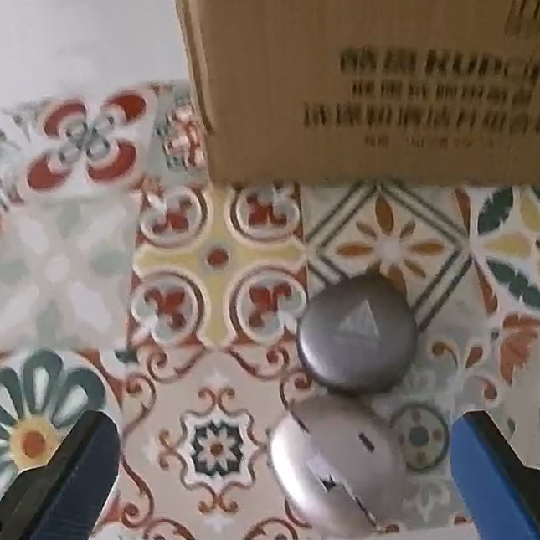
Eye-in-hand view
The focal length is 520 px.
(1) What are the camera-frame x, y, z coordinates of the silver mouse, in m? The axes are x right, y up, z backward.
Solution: 0.021, -0.069, -0.187
